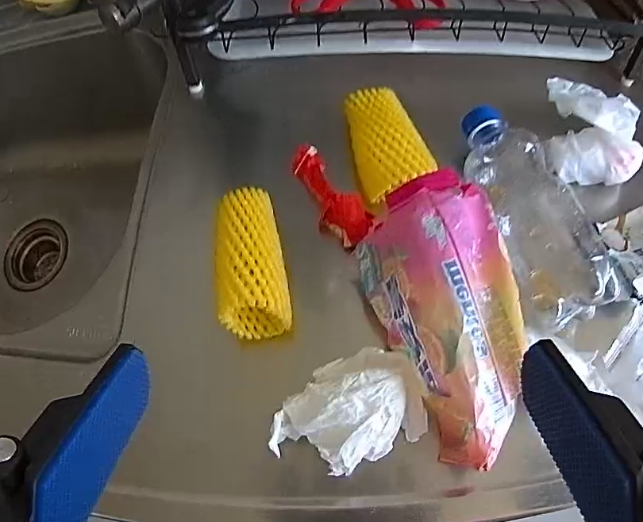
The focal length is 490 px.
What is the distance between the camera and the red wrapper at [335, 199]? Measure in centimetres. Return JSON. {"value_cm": 30.3}
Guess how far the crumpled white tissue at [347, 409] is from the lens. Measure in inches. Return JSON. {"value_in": 9.2}
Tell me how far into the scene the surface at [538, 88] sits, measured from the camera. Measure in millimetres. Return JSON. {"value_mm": 375}
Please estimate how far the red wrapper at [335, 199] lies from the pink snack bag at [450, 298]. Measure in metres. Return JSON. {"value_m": 0.103}
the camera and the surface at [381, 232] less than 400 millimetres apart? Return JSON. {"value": true}
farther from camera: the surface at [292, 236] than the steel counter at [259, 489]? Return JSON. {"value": true}
